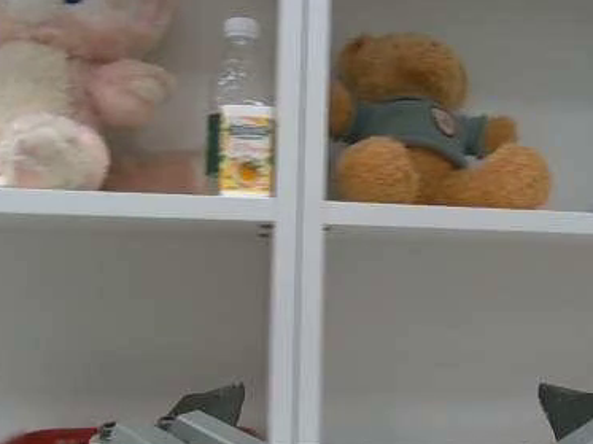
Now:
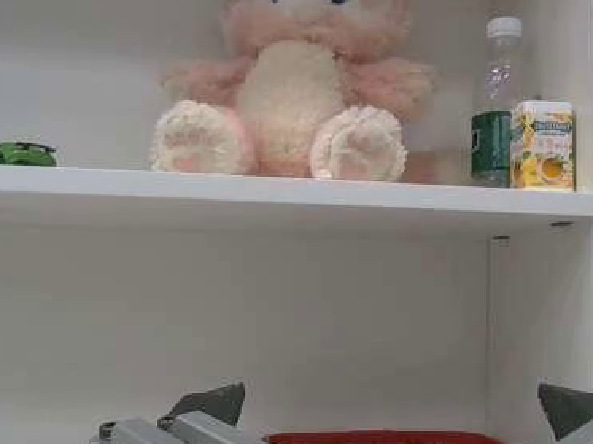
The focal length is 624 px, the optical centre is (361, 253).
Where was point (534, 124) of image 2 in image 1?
[231, 128]
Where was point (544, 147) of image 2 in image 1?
[240, 151]
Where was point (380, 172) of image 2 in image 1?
[58, 179]
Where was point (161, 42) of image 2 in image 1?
out of view
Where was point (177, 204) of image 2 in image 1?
out of view
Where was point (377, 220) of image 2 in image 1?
[90, 223]
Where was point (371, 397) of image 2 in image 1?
[144, 392]
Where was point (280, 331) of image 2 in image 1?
[49, 329]
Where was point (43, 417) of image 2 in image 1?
out of view
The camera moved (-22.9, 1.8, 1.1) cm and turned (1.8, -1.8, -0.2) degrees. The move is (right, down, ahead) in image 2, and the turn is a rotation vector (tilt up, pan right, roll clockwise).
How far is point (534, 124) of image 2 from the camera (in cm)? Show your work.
Match in image 1: (231, 128)
Lens distortion: small
Corrected for the turn = (231, 128) rotated by (-1.8, 1.8, 0.2) degrees = (252, 149)
Parallax in x = 252 - 534 = -282 px
Pixels from centre = 252 - 361 = -109 px
Depth = (focal length × move right - pixels from centre × move ahead) / parallax = (624 × (-22.9) - (-109) × 1.1) / (-282) = (-14289.6 - (-119.9)) / (-282) = -14169.7 / (-282) = 50.2 cm
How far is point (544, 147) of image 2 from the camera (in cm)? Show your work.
Match in image 1: (240, 151)
Lens distortion: small
Corrected for the turn = (240, 151) rotated by (-1.8, 1.8, 0.2) degrees = (261, 171)
Parallax in x = 261 - 544 = -283 px
Pixels from centre = 261 - 361 = -100 px
Depth = (focal length × move right - pixels from centre × move ahead) / parallax = (624 × (-22.9) - (-100) × 1.1) / (-283) = (-14289.6 - (-110)) / (-283) = -14179.6 / (-283) = 50.1 cm
